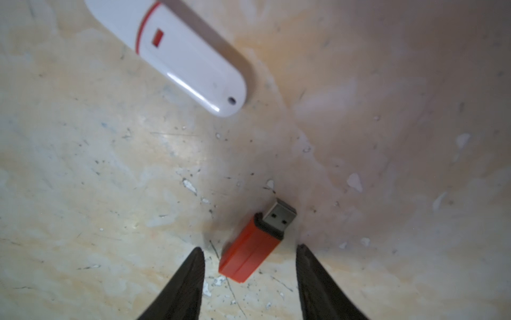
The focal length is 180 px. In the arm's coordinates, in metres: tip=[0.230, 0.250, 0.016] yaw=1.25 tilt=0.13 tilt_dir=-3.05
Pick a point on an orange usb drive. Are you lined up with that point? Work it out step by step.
Orange usb drive: at (261, 236)
Where the gripper would land: (250, 256)
Error right in the picture ≈ 0.005 m
Error up in the picture ≈ 0.015 m
Picture right, in the arm's axes = (cos(yaw), sin(yaw)) = (cos(1.25), sin(1.25)) = (0.315, 0.949)
Picture up, in the arm's axes = (-sin(yaw), cos(yaw)) = (-0.949, 0.315)
Move = error right × picture right + error up × picture up = 0.005 × (0.315, 0.949) + 0.015 × (-0.949, 0.315) = (-0.013, 0.009) m
Target = tip + move = (0.230, 0.250) + (-0.013, 0.009) = (0.217, 0.259) m
Distance to move = √((-0.013)² + 0.009²) = 0.016 m
Lined up (within 0.02 m)? 0.016 < 0.02, so yes
